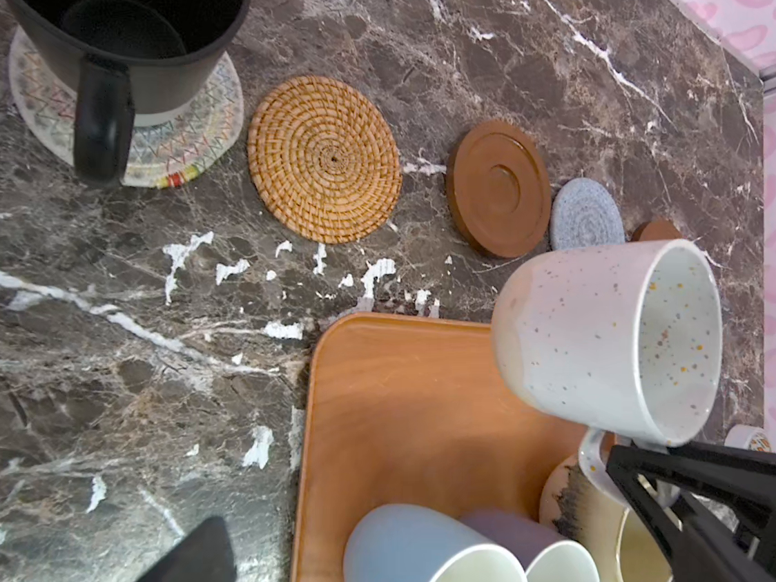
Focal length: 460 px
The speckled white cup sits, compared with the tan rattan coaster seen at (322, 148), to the right in the photo.
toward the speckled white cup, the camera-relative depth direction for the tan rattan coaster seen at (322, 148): closer
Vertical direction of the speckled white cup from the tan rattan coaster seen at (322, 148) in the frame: down
